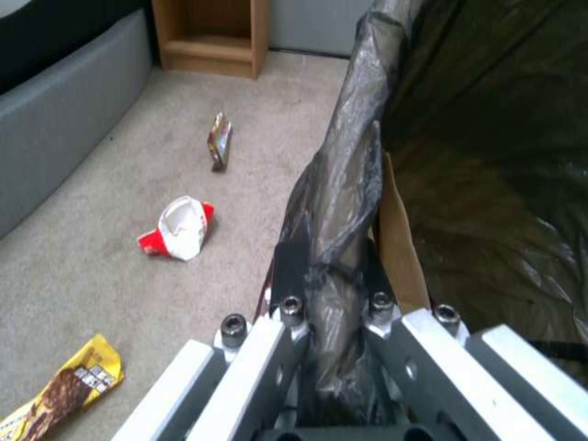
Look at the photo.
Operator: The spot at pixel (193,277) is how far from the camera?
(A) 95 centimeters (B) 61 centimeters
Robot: (B) 61 centimeters
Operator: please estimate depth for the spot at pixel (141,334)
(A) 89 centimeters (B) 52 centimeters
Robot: (B) 52 centimeters
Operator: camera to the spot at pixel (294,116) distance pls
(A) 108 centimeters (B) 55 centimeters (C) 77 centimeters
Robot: (A) 108 centimeters
